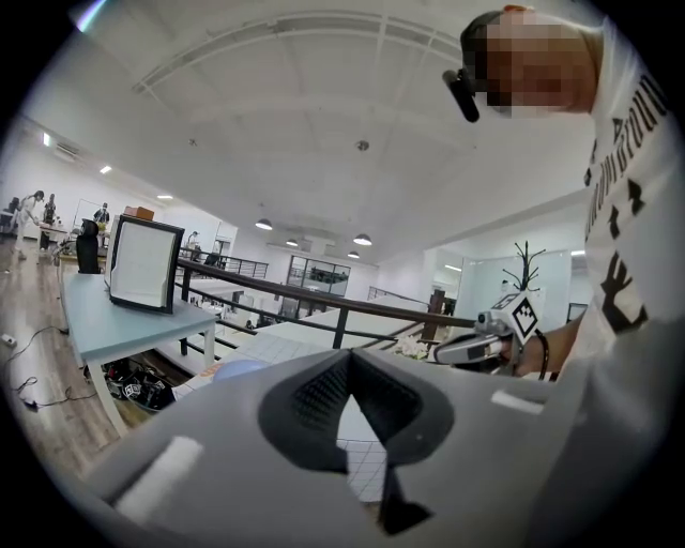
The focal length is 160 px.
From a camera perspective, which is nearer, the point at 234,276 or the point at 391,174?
the point at 234,276

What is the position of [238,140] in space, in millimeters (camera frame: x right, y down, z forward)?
(-2373, -2888, 2562)

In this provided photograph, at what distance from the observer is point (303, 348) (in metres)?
0.826

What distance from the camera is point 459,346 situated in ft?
0.683

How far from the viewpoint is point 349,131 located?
227.5cm

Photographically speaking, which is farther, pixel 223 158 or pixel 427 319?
pixel 223 158

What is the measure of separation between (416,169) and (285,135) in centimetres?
272.0

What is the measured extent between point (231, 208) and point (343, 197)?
350.4cm

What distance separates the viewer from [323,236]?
22.422 ft

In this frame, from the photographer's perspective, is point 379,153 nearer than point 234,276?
No

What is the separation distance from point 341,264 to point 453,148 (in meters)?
6.263

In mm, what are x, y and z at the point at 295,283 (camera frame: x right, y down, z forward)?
(-2417, 580, 7604)

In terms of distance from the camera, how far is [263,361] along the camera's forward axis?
0.610 meters

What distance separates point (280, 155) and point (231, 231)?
3.837 m

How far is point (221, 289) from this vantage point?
4526 mm

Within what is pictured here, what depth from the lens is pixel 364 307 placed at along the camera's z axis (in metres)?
1.108

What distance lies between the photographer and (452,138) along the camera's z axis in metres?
1.834
